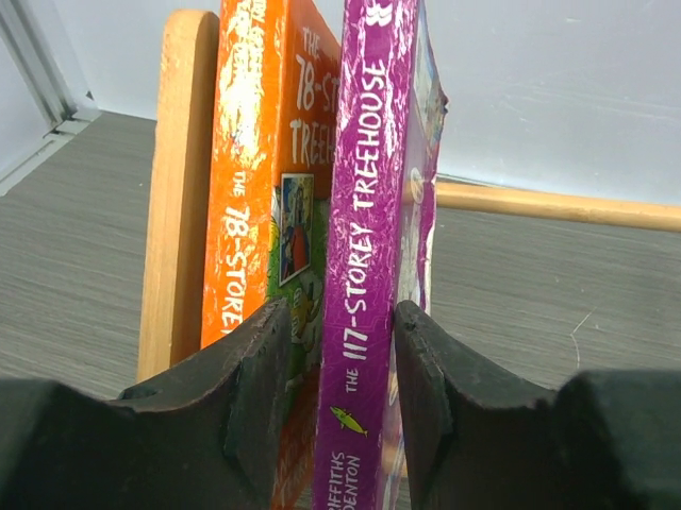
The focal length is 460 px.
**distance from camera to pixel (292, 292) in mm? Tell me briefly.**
Maybe 163 millimetres.

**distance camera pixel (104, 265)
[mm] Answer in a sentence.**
It's roughly 395 millimetres from the lens.

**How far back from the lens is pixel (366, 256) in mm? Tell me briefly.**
Depth: 131 millimetres.

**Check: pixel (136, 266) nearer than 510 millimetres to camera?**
yep

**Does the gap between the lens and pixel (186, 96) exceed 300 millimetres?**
nope

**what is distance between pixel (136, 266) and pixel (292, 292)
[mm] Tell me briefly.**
Estimated: 279 millimetres.

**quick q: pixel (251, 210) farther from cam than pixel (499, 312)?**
nope

